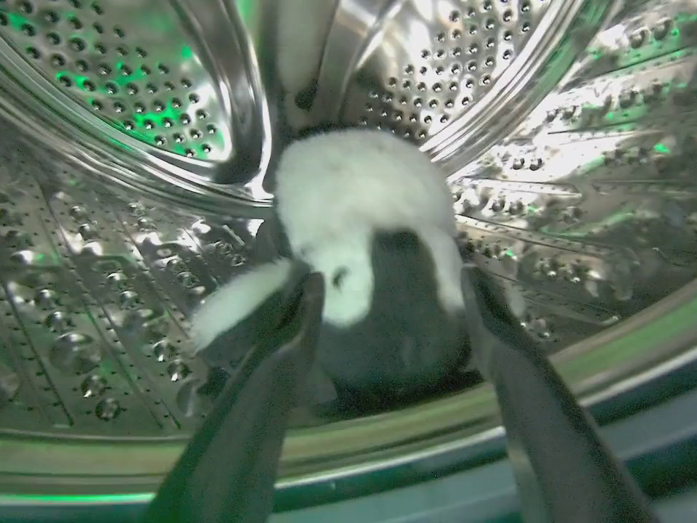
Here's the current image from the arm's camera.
* **point (x=415, y=487) z-depth:** 5 inches
* **distance point (x=120, y=473) to point (x=430, y=473):** 4 inches
* **farthest of point (x=324, y=460) and point (x=38, y=503):** Point (x=324, y=460)
* **estimated depth of point (x=353, y=466):** 5 inches
* **point (x=38, y=503) distance from point (x=324, y=460):** 3 inches
* **point (x=21, y=452) depth:** 4 inches
* **point (x=430, y=473) depth (from camera):** 5 inches
